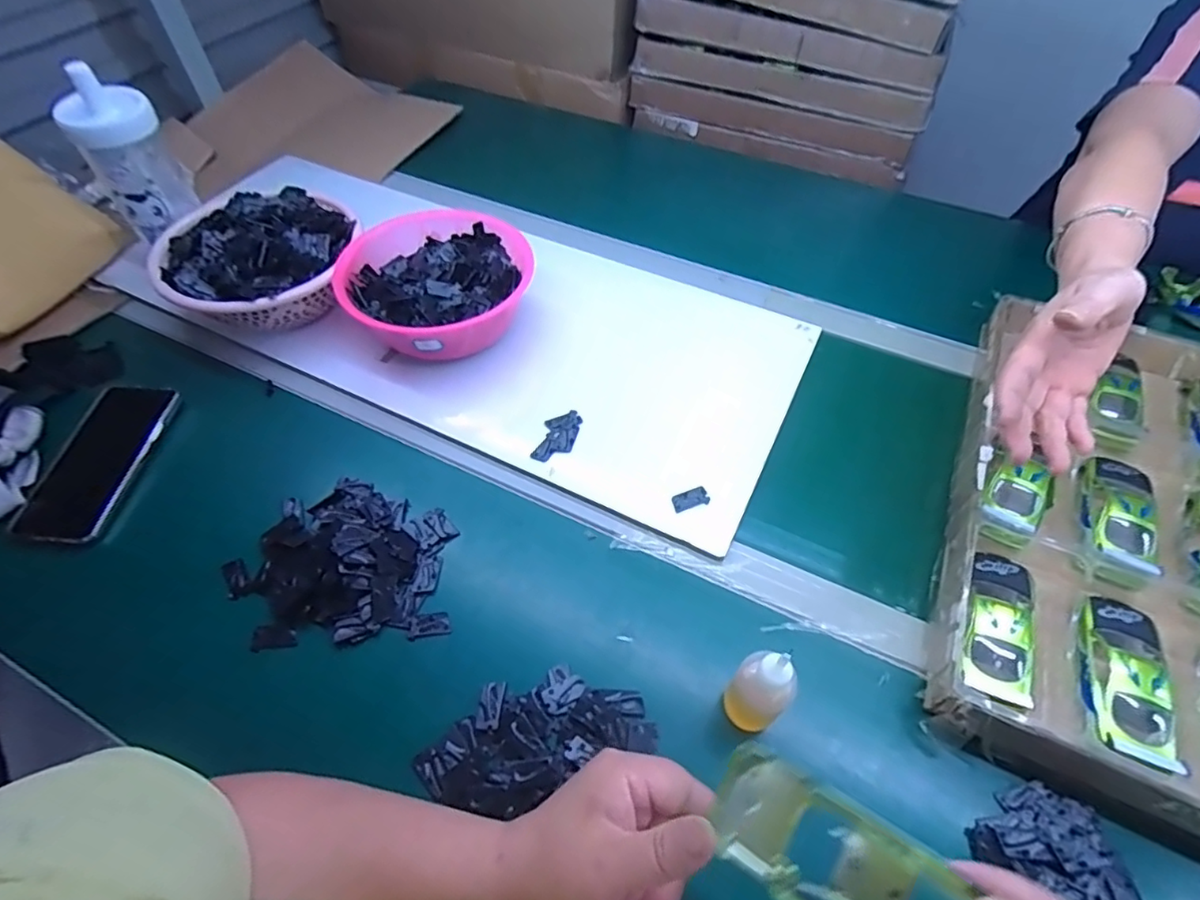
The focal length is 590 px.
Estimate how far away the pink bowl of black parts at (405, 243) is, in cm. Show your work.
Opposite edges: (331, 282), (531, 282)
Actual span ≈ 21.6 cm
Apparent span = 531 - 331 = 200 px
Distance = focal length × actual span / apparent span = 590 × 21.6 / 200 = 63.7 cm
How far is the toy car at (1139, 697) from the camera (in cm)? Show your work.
Opposite edges: (1110, 599), (1142, 763)
Actual span ≈ 11.9 cm
Apparent span = √((1142 - 1110)² + (763 - 599)²) = 167 px
Distance = focal length × actual span / apparent span = 590 × 11.9 / 167 = 42.0 cm
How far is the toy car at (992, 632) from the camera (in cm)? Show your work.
Opposite edges: (996, 554), (996, 701)
Actual span ≈ 11.0 cm
Apparent span = 701 - 554 = 147 px
Distance = focal length × actual span / apparent span = 590 × 11.0 / 147 = 44.1 cm
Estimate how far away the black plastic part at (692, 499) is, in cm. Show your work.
Opposite edges: (672, 505), (707, 493)
Actual span ≈ 3.4 cm
Apparent span = √((707 - 672)² + (505 - 493)²) = 37 px
Distance = focal length × actual span / apparent span = 590 × 3.4 / 37 = 54.2 cm
